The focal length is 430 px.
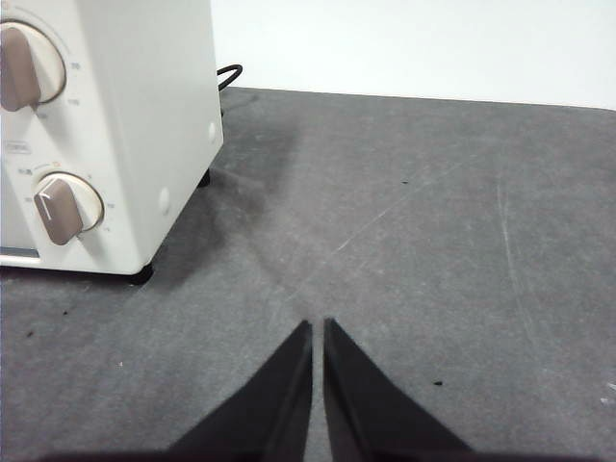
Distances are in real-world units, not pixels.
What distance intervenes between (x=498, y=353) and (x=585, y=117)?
0.509 metres

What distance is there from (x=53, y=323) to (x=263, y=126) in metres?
0.352

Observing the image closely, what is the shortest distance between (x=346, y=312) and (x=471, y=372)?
0.083 m

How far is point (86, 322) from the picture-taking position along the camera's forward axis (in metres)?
0.270

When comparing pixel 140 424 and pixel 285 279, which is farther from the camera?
pixel 285 279

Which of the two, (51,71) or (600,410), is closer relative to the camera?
(51,71)

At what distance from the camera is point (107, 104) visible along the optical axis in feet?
0.698

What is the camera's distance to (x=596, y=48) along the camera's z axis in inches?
23.52

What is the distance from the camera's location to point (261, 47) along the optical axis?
646mm

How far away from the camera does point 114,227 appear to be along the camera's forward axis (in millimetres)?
248

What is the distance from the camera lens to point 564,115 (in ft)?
2.050

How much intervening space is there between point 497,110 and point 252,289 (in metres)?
0.504

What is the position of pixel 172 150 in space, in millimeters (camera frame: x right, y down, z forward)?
(-97, -54, 294)

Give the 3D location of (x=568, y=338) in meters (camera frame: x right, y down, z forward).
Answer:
(0.158, 0.068, 0.274)

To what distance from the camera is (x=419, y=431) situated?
0.069 meters

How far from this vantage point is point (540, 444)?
215mm

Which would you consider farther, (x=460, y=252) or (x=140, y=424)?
(x=460, y=252)

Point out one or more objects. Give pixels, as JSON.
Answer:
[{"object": "black power cable", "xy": [237, 70]}]
